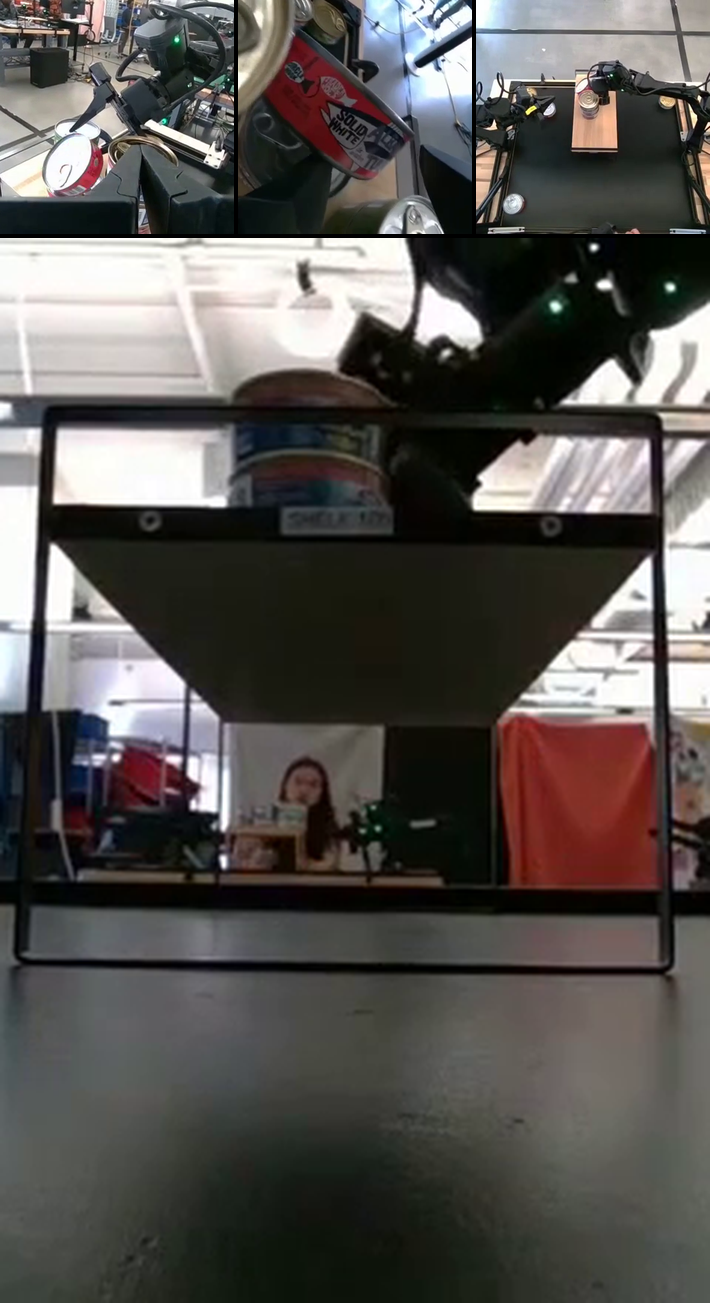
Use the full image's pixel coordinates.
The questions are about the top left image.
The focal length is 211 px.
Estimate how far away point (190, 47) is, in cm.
33.1
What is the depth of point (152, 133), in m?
0.87
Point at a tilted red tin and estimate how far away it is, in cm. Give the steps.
Pixel: (74, 165)
Endpoints: (49, 191), (93, 144)
Size in the image = √((93 − 49)² + (191 − 144)²) = 64 px
Physical size ≈ 9.6 cm
Distance from the camera = focal length × physical size / size in the image = 211 × 9.6 / 64 = 31.6 cm
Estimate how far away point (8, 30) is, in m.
3.00
